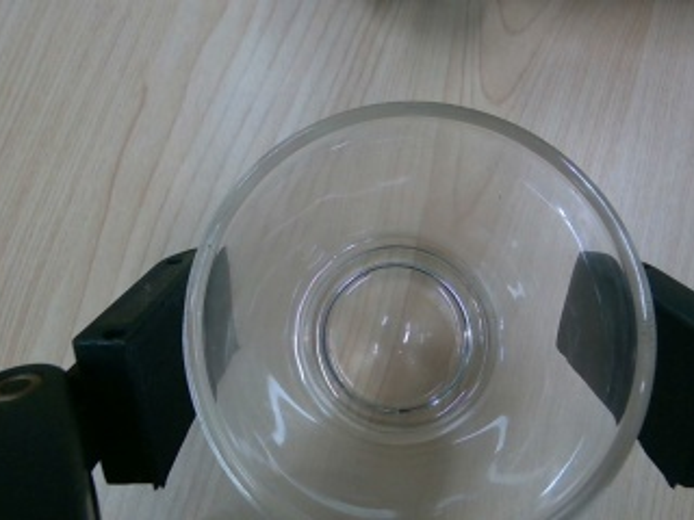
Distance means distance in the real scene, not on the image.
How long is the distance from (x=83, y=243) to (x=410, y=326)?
12.2cm

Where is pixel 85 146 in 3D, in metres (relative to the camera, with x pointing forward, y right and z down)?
(0.181, -0.100, -0.044)

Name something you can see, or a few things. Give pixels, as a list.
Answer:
- clear glass bowl (395,347)

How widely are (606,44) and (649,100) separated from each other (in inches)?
1.04

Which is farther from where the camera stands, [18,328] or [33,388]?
[18,328]

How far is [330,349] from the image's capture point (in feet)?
0.477

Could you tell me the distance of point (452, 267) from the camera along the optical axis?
0.150 metres

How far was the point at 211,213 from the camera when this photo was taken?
171 mm

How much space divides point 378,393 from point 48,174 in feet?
0.486

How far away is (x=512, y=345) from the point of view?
138 millimetres

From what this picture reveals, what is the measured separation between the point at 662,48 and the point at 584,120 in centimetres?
4.1

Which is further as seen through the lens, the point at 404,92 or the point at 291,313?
the point at 404,92

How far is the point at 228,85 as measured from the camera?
18.0 cm

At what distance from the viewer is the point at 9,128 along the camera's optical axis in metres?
0.185

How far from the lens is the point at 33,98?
18.7 centimetres

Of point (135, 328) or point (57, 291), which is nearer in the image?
point (135, 328)

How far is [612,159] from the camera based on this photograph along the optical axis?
0.161 meters

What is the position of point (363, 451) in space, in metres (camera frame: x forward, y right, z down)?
(0.127, 0.004, 0.052)
